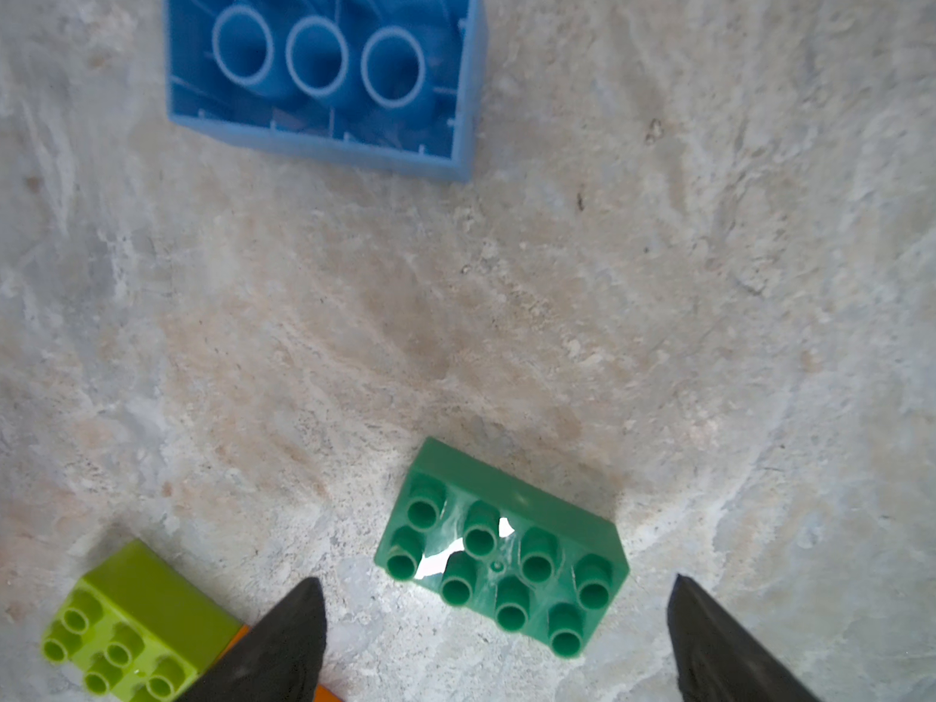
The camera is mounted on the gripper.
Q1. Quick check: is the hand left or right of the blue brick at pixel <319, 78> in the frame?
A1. right

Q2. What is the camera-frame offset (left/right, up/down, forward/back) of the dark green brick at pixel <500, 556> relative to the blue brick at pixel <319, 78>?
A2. 4.0 cm to the right, 10.7 cm down and 2.0 cm forward

